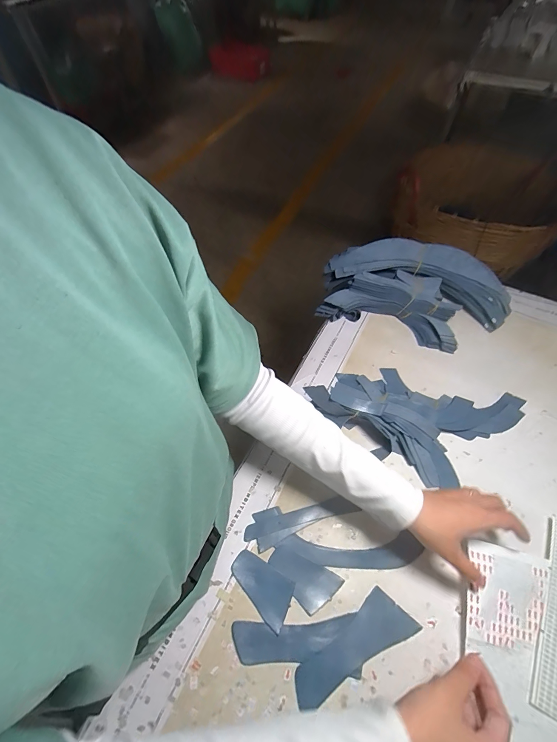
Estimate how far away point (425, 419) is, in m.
0.453
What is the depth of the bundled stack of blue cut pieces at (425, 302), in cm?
61.2
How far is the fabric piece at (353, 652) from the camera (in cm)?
36.5
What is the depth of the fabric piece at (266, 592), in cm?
39.0
